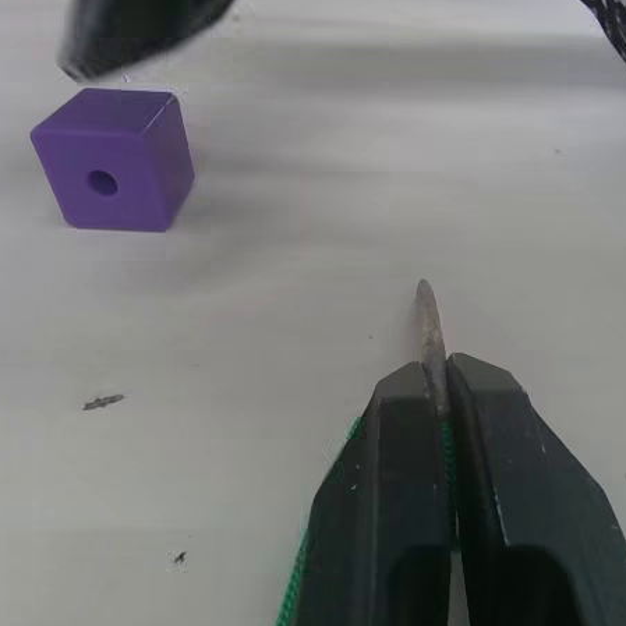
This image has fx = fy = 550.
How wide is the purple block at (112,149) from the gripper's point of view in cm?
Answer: 3.9 centimeters.
